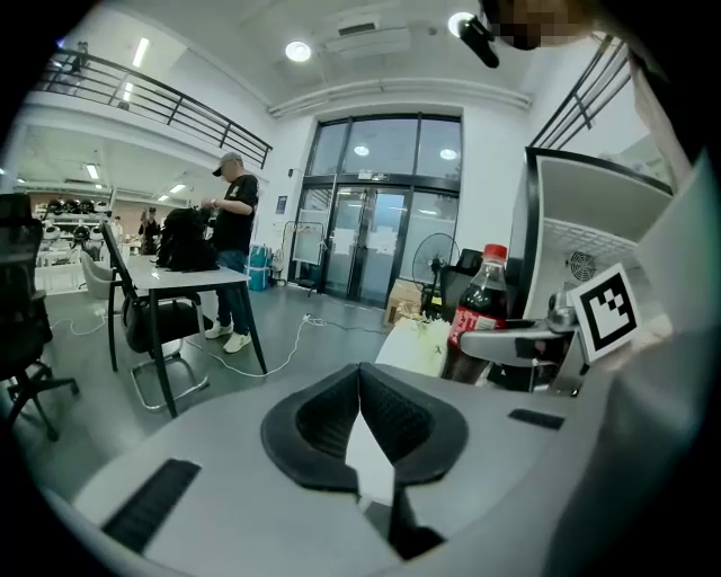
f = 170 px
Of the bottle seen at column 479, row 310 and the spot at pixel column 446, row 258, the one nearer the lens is the bottle seen at column 479, row 310.
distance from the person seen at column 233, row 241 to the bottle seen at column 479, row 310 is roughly 1.5m
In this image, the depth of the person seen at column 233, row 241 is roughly 1.2m.
